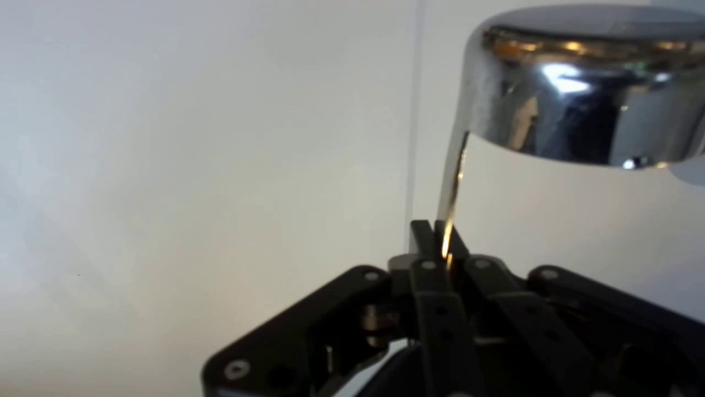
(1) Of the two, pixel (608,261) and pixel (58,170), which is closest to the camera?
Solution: pixel (58,170)
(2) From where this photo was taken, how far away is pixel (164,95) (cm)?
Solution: 35.9
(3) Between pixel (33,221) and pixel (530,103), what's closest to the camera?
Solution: pixel (530,103)
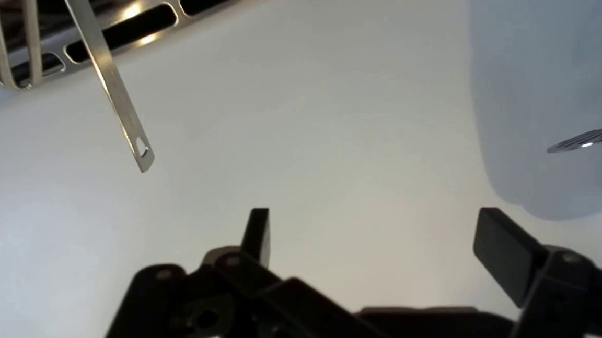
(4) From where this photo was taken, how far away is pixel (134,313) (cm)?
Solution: 9.1
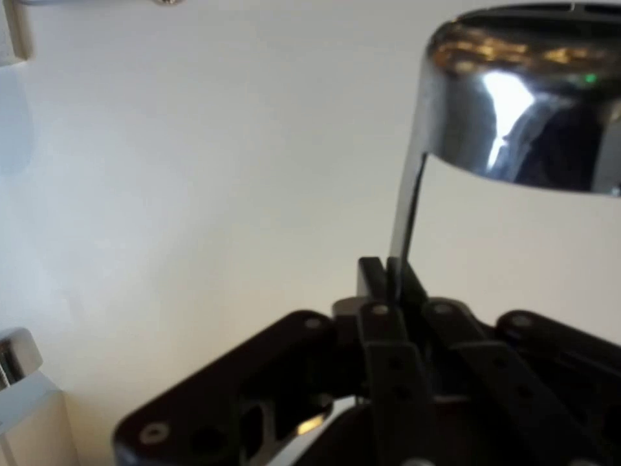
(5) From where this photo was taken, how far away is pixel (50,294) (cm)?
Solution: 58.2
